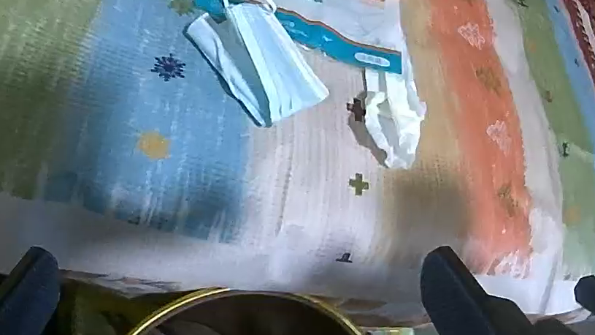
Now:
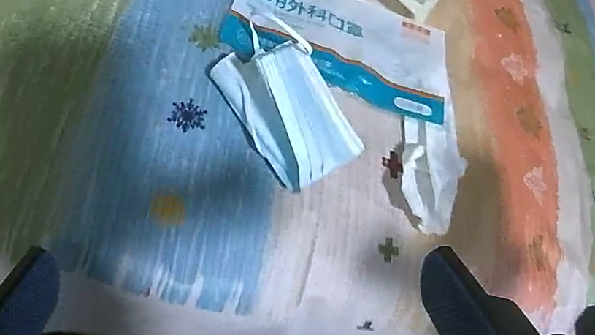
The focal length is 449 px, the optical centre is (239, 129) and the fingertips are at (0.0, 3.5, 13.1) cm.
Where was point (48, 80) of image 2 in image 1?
[44, 39]
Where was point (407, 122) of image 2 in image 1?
[367, 73]
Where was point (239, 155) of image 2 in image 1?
[216, 99]
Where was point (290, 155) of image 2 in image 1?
[262, 95]
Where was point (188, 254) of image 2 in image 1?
[174, 184]
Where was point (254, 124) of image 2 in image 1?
[229, 72]
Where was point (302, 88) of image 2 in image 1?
[269, 38]
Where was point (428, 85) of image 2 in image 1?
[385, 42]
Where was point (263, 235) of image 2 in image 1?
[241, 167]
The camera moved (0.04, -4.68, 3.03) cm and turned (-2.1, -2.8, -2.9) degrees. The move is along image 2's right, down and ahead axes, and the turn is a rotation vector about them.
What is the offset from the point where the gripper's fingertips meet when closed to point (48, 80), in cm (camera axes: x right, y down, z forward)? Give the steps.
Same point in image 1: (44, 39)
Lens distortion: too large to triangulate
Estimated depth ≈ 24.6 cm
Right of the camera ≈ -11.2 cm
Down from the camera ≈ -2.9 cm
From the fingertips = (right, down, depth) - fingertips = (-11.2, -2.9, 24.6) - (0.0, 3.5, 13.1) = (-11.2, -6.4, 11.5) cm
Between the fingers? no
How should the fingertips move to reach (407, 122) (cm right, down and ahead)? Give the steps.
Same point in image 1: (367, 73)
Lens distortion: small
Without the rotation = (367, 73) rotated by (2.1, 2.8, 2.9) degrees = (395, 62)
Shift in y = 62 - 122 = -60 px
Pixels from centre = 62 - 129 = -67 px
Depth = (focal length × move down - pixels from centre × move ahead) / shift = (449 × (-4.68) - (-67) × 3.03) / (-60) = (-2101.32 - (-203.01)) / (-60) = -1898.31 / (-60) = 31.6 cm
Right of the camera ≈ 12.5 cm
Down from the camera ≈ -0.5 cm
From the fingertips = (right, down, depth) - fingertips = (12.5, -0.5, 31.6) - (0.0, 3.5, 13.1) = (12.5, -4.0, 18.5) cm
Between the fingers? no
